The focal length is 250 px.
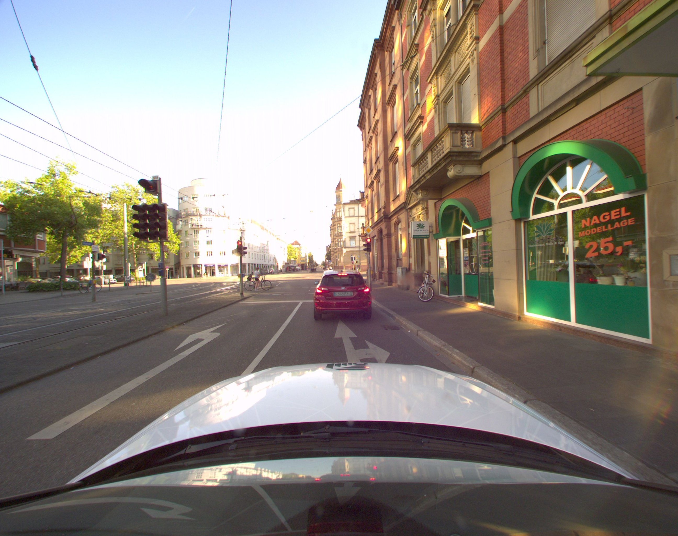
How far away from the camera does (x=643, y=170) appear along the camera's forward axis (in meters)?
3.73

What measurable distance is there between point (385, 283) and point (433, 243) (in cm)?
788

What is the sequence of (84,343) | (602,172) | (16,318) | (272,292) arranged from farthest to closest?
(272,292), (16,318), (84,343), (602,172)

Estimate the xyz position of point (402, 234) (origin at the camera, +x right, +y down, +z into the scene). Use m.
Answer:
(3.46, -1.87, 14.84)

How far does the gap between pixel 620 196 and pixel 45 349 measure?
1061 cm

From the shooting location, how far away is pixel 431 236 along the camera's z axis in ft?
35.1

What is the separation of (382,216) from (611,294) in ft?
46.0

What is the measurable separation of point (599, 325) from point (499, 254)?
2.60m

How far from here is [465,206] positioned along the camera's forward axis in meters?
7.74

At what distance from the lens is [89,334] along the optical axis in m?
6.00

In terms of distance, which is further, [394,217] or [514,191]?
[394,217]

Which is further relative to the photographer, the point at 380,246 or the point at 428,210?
the point at 380,246

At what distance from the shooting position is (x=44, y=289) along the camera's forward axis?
2249 cm

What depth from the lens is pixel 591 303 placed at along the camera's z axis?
4561mm

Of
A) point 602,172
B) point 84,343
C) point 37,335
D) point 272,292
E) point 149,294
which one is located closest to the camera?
point 602,172

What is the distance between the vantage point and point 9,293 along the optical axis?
2299 centimetres

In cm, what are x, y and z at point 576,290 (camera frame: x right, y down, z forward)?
(442, 45, 482)

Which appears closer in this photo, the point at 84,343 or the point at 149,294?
the point at 84,343

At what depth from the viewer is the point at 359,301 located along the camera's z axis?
23.0ft

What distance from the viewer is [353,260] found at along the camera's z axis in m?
66.0

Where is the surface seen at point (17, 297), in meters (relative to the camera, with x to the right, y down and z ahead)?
(-24.44, 2.31, 19.01)

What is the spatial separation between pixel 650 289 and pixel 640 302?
0.26 meters

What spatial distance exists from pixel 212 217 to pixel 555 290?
234 feet
